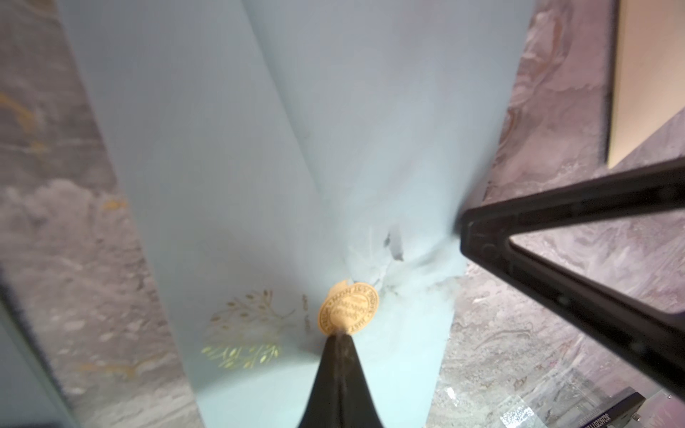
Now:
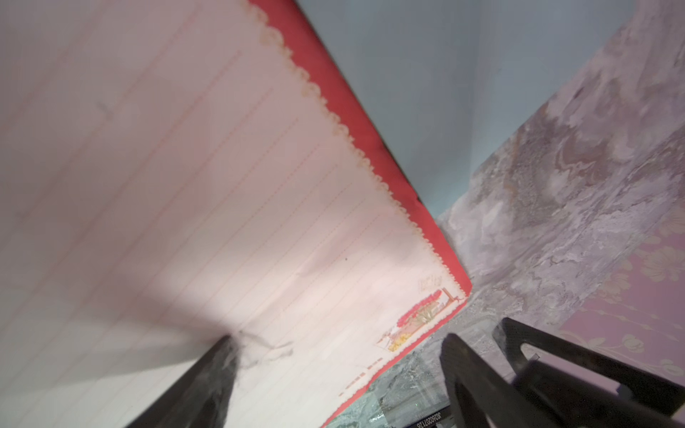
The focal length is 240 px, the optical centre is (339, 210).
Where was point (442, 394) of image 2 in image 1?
[605, 396]
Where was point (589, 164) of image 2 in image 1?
out of view
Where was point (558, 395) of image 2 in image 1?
moved
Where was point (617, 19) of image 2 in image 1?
out of view
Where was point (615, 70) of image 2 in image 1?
out of view
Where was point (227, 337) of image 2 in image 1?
moved
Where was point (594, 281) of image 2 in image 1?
out of view
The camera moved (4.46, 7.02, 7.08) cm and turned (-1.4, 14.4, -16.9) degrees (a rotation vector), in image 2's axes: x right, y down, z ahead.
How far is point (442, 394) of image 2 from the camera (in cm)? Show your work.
In image 1: (605, 396)
Lens distortion: small, but non-square pixels can throw off triangulation
Depth by eye ~ 29.3 cm
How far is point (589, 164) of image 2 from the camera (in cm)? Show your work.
In image 1: out of view, so can't triangulate
Depth by eye ~ 15.0 cm
